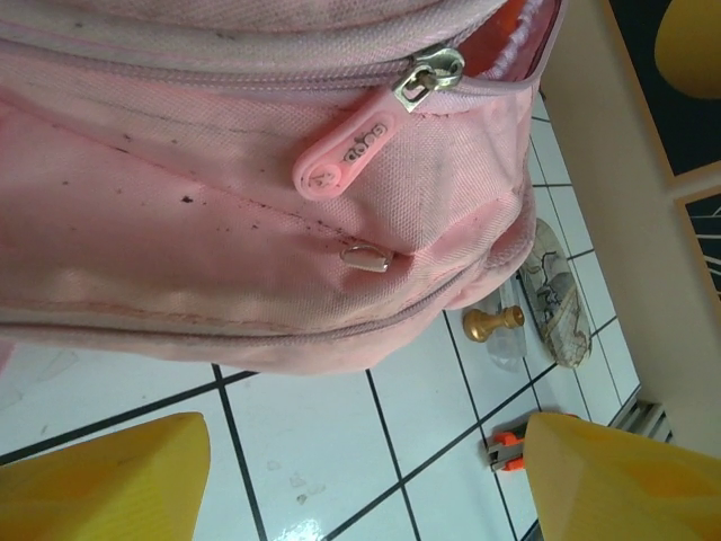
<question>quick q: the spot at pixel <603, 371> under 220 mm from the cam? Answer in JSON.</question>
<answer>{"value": false}</answer>
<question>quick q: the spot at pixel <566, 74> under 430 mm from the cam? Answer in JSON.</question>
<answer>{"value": false}</answer>
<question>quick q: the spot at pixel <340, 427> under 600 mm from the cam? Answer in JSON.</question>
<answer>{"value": true}</answer>
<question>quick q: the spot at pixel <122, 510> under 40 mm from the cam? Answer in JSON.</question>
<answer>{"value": false}</answer>
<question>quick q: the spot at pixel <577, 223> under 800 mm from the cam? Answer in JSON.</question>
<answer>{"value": true}</answer>
